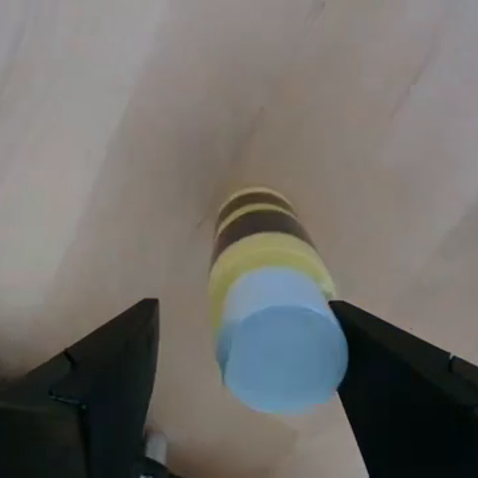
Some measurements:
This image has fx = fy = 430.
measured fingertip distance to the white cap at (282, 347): 0.9 in
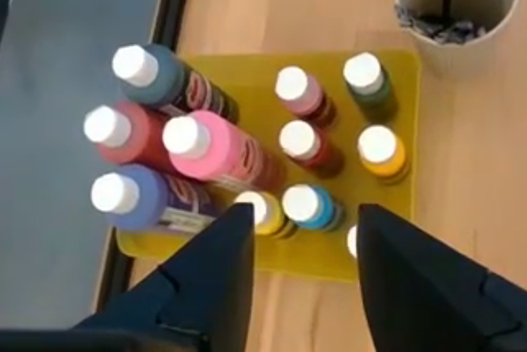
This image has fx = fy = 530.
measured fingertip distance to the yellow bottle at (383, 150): 11.0 in
